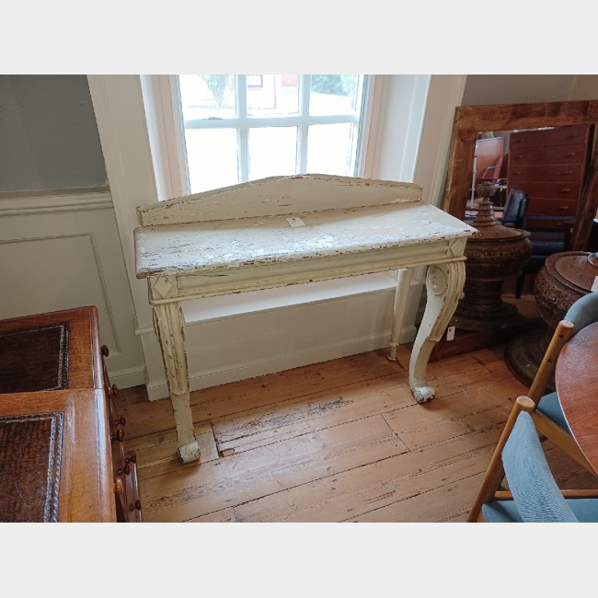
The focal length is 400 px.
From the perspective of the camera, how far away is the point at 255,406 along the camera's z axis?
197cm

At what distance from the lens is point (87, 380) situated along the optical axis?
104cm

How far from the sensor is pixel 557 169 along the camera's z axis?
2.19m

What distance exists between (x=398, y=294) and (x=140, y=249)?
133cm

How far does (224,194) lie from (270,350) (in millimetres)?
885

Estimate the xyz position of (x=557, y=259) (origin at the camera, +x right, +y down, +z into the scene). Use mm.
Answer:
(1297, -196, 2018)

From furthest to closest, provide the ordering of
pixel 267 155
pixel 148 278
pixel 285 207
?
pixel 267 155
pixel 285 207
pixel 148 278

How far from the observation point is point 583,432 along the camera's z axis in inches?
36.6

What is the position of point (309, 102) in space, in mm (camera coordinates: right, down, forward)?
(51, -944, 1937)

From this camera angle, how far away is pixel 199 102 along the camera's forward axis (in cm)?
177

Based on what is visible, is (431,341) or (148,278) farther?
(431,341)

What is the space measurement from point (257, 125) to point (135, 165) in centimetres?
65

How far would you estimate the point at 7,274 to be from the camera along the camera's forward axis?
163 cm

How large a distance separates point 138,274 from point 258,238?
454mm

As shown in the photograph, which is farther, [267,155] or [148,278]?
[267,155]

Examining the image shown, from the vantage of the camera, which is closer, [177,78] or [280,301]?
[177,78]

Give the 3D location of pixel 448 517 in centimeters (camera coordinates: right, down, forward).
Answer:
(56, 81, 150)

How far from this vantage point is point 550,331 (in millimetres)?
2193

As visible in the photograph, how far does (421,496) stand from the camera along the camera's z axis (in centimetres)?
157

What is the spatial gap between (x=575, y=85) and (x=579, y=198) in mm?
594

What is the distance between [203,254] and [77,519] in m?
0.82

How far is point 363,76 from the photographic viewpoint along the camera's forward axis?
6.41ft

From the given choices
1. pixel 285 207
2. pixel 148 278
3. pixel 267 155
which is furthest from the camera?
pixel 267 155
